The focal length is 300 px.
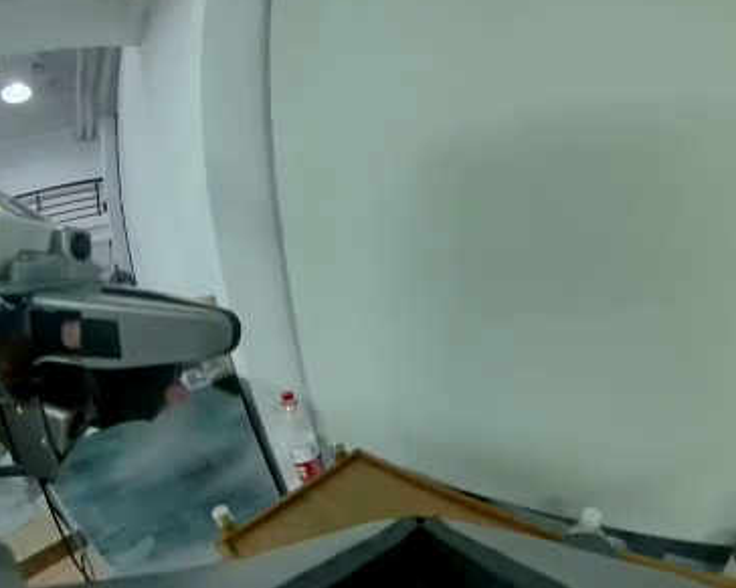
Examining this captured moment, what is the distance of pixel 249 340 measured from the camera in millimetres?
777

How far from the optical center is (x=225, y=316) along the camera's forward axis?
157mm

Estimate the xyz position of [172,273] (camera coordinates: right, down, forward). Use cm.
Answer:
(-77.1, -10.6, 116.5)

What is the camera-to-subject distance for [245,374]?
0.769 metres

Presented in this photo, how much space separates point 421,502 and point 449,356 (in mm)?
274

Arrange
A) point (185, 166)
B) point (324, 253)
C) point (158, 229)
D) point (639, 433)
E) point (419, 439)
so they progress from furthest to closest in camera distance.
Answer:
point (158, 229) → point (185, 166) → point (324, 253) → point (419, 439) → point (639, 433)

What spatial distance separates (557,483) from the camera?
425 millimetres

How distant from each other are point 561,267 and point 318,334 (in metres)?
0.597

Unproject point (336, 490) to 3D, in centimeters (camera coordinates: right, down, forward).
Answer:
(-6.2, 31.7, 43.7)

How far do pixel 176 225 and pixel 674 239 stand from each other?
4.132 ft

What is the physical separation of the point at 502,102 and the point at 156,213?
1.377 metres

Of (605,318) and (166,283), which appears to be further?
(166,283)

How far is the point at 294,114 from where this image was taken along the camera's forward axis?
748 mm

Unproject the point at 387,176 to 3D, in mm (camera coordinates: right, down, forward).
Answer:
(33, -227, 595)

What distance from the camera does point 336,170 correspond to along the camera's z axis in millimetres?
680

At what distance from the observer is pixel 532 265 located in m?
0.433

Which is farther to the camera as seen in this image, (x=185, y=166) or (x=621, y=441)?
(x=185, y=166)

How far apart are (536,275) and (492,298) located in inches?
3.31

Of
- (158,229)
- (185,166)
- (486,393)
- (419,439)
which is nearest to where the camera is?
(486,393)

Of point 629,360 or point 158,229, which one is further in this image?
point 158,229

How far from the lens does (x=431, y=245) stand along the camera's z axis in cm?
55.2

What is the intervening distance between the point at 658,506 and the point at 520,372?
36.2 centimetres

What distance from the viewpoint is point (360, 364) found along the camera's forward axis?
2.361ft
